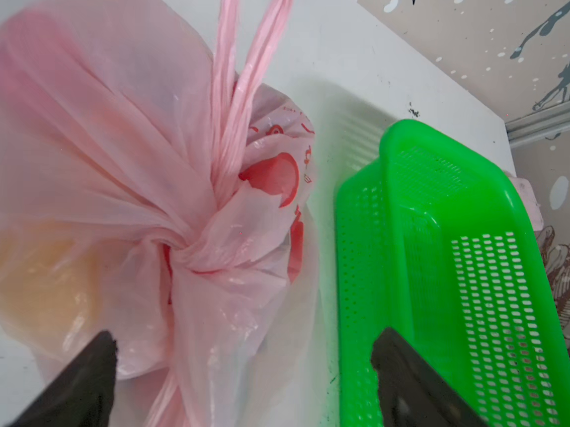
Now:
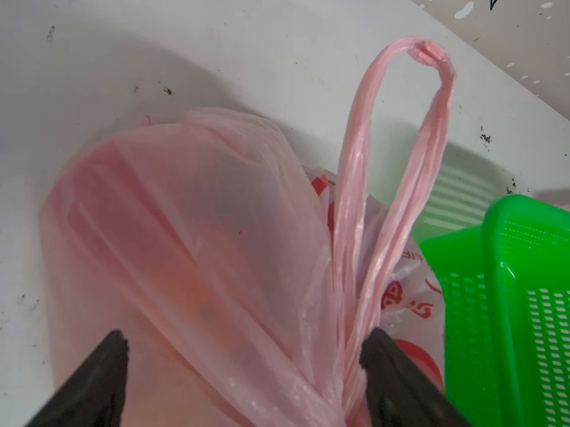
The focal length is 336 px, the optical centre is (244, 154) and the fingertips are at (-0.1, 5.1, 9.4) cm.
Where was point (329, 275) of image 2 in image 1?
[206, 88]
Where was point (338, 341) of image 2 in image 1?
[212, 133]
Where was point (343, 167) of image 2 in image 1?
[220, 5]
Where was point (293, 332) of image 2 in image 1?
[170, 121]
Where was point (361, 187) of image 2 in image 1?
[233, 19]
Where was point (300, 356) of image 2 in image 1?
[177, 138]
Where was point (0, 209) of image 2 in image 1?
out of view
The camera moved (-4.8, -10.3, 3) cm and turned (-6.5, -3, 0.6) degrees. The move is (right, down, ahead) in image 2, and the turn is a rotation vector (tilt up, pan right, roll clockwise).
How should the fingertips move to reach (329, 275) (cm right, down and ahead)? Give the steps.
Match in image 1: (206, 88)
Lens distortion: small
With the camera's turn undone = (206, 88) rotated by (6.5, 3, -0.6) degrees = (222, 48)
Parallax in y = 48 - 275 = -227 px
Pixels from centre = 48 - 154 = -106 px
Depth = (focal length * move down - pixels from centre * move ahead) / parallax = (336 * (-10.3) - (-106) * 3) / (-227) = (-3460.8 - (-318)) / (-227) = -3142.8 / (-227) = 13.8 cm
Right of the camera ≈ 3.5 cm
Down from the camera ≈ 4.7 cm
Offset = (right, down, depth) - fingertips = (3.5, 4.7, 13.8) - (-0.1, 5.1, 9.4) = (3.6, -0.4, 4.4) cm
Would closing now pinch that exact spot? no
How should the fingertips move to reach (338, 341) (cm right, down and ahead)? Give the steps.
Match in image 1: (212, 133)
Lens distortion: small
With the camera's turn undone = (212, 133) rotated by (6.5, 3, -0.6) degrees = (229, 95)
Parallax in y = 95 - 341 = -246 px
Pixels from centre = 95 - 154 = -59 px
Depth = (focal length * move down - pixels from centre * move ahead) / parallax = (336 * (-10.3) - (-59) * 3) / (-246) = (-3460.8 - (-177)) / (-246) = -3283.8 / (-246) = 13.3 cm
Right of the camera ≈ 3.7 cm
Down from the camera ≈ 7.0 cm
Offset = (right, down, depth) - fingertips = (3.7, 7.0, 13.3) - (-0.1, 5.1, 9.4) = (3.8, 1.9, 3.9) cm
Would closing now pinch that exact spot? no
